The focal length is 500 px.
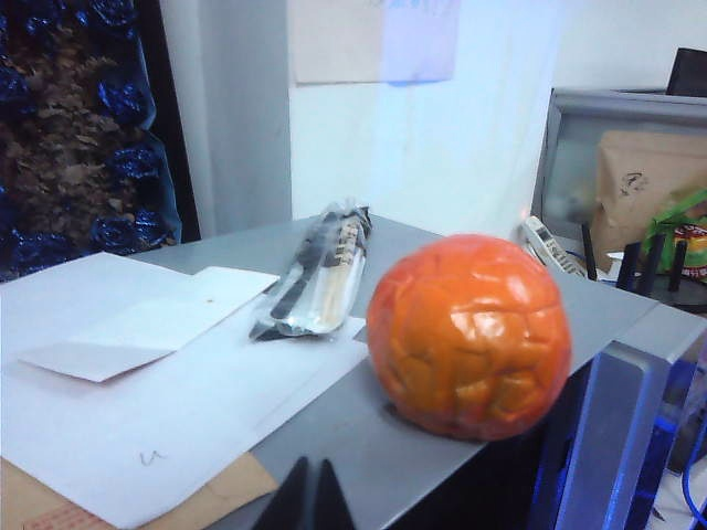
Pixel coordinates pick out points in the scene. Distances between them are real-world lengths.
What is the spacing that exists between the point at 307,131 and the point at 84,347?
15.65 inches

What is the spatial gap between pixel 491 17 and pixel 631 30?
2.839ft

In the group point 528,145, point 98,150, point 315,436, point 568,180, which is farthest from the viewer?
point 568,180

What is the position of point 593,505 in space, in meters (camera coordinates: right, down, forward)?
(0.137, 0.141, 0.298)

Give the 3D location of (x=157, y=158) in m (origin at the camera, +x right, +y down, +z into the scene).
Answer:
(-0.214, -0.112, 0.525)

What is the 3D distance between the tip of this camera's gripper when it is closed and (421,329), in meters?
0.08

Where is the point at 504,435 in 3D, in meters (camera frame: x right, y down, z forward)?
(0.050, 0.060, 0.179)

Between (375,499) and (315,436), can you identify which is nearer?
(375,499)

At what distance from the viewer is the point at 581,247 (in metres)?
1.04

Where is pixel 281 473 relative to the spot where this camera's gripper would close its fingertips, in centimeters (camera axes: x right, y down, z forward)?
(-1.9, 3.4, 7.9)

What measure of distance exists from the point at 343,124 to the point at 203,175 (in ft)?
0.76

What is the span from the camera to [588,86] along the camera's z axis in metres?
1.29

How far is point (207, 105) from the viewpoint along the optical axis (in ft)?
2.25

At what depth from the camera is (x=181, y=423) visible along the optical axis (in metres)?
0.19

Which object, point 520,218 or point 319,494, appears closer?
point 319,494

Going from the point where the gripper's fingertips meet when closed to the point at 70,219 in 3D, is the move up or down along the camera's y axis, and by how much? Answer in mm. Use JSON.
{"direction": "up", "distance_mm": 82}

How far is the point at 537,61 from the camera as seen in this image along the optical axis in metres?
0.87

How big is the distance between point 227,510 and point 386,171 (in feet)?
1.89

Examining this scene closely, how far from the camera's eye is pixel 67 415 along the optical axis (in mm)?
193

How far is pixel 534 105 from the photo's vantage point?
0.91m

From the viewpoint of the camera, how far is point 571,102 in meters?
1.07

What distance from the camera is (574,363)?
0.825ft

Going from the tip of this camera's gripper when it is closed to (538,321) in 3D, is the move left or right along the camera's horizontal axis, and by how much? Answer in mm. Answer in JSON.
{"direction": "right", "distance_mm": 66}

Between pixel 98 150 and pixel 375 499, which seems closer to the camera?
pixel 375 499

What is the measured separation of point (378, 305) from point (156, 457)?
0.09m

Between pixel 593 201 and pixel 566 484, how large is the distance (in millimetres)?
836

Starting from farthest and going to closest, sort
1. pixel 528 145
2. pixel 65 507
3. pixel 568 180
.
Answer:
pixel 568 180, pixel 528 145, pixel 65 507
